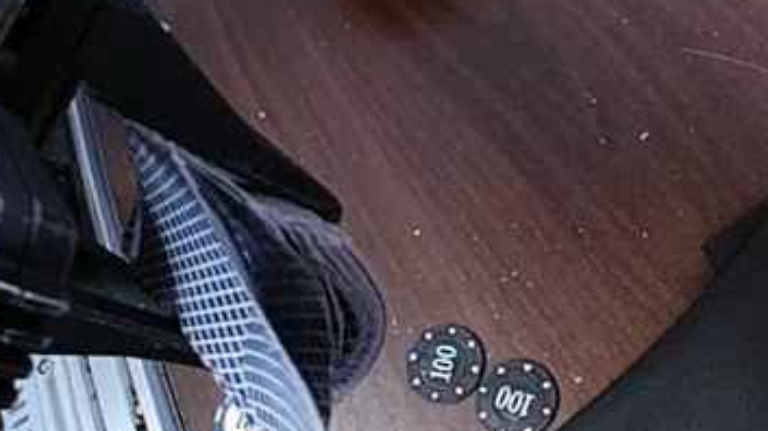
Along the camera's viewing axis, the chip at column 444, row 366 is 33.6 centimeters out.
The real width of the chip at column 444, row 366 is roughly 3.7 centimeters.
